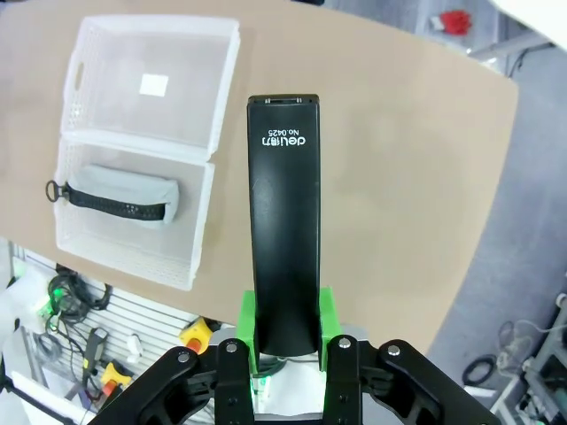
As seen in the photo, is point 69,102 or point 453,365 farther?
point 453,365

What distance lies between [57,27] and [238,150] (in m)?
0.496

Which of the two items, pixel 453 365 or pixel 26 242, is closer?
pixel 26 242

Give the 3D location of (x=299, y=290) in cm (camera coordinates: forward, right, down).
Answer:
(12.5, 0.5, 2.8)

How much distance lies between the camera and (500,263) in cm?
141.9

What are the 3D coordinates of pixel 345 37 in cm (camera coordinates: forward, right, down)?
(45.1, 9.2, -28.9)

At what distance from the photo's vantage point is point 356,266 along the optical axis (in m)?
0.549

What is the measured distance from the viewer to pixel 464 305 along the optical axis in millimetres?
1497

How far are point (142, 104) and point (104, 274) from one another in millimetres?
346

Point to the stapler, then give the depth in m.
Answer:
[283, 222], 0.119 m

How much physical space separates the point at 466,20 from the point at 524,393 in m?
2.456

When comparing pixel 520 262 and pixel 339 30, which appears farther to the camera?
pixel 520 262

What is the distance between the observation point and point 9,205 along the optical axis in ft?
1.854

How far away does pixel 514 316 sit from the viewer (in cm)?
150.1

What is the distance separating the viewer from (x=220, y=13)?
1.478ft

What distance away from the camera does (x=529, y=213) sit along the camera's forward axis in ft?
4.381

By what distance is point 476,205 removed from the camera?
508mm

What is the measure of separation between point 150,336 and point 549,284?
80.34 inches
